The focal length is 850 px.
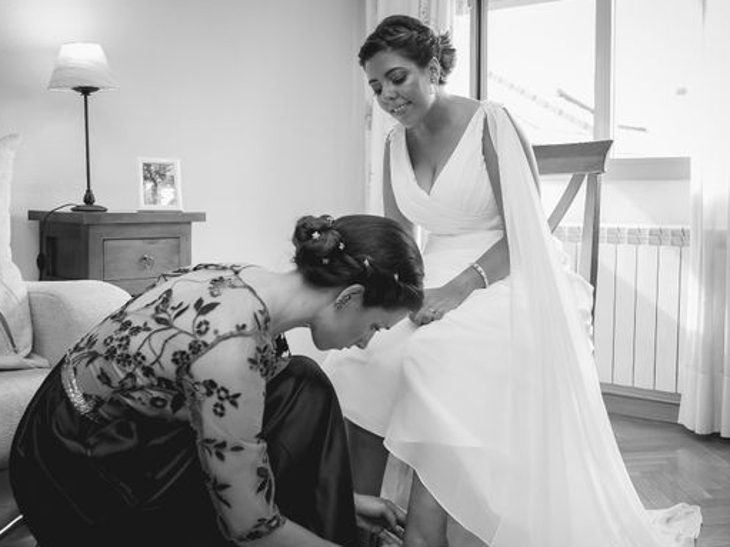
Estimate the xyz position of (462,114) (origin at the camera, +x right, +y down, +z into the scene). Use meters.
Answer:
(0.27, -0.44, 2.37)

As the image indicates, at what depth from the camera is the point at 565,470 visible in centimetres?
178

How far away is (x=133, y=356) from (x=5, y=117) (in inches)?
85.9

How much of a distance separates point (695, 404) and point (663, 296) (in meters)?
0.48

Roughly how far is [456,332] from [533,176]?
1.86 feet

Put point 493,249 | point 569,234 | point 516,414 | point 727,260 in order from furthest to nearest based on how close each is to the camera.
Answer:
point 569,234, point 727,260, point 493,249, point 516,414

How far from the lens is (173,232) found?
3.20m

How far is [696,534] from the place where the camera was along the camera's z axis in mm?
2152

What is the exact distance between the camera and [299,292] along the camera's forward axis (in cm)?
147

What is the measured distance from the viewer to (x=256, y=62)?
4042mm

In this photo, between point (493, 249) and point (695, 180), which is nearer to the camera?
point (493, 249)

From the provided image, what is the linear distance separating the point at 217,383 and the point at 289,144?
118 inches

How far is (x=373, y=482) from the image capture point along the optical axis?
6.84 ft

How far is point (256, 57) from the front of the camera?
4038 millimetres

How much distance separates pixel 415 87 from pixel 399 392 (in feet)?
2.67

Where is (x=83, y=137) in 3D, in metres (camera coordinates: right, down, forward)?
(-1.15, -0.55, 3.46)

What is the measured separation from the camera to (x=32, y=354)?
2137 mm

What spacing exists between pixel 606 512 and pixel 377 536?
0.49 m

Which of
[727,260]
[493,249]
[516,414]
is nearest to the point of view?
[516,414]

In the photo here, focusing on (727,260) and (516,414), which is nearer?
(516,414)

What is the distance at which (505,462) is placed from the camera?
1816mm

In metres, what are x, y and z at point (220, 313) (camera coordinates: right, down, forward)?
(-0.24, 0.07, 1.39)
